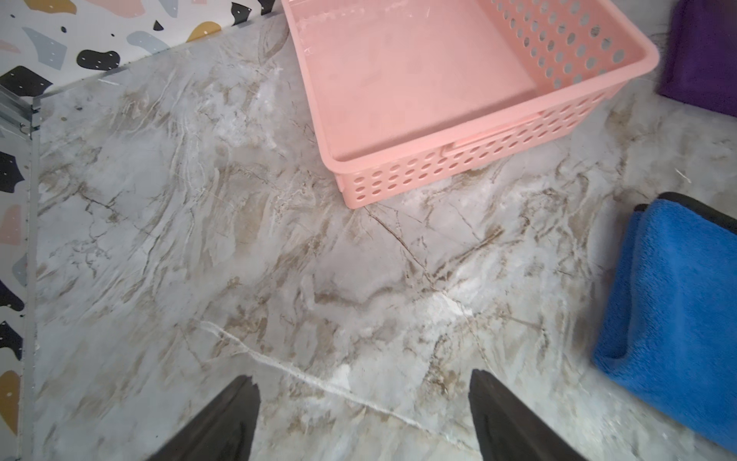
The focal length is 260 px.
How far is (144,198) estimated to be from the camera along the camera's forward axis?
0.879 ft

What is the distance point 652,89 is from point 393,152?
32.5 centimetres

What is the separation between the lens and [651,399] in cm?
17.6

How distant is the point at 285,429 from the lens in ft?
0.65

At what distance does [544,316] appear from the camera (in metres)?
0.21

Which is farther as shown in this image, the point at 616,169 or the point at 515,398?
the point at 616,169

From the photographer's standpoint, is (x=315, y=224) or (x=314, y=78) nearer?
(x=315, y=224)

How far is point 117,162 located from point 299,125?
0.20m

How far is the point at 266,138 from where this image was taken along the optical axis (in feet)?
0.93

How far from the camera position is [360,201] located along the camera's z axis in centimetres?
23.7

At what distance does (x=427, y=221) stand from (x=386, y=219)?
0.126 ft

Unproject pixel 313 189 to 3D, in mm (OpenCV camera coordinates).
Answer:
(-51, -46, 261)

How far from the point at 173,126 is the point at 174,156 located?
4.1cm

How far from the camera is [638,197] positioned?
243mm

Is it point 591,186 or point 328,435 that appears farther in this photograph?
point 591,186

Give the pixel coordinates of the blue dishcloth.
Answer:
[678, 312]

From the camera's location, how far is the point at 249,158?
0.909 ft

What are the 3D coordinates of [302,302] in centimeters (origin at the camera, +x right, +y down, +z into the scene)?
(-5.4, 5.3, 22.6)
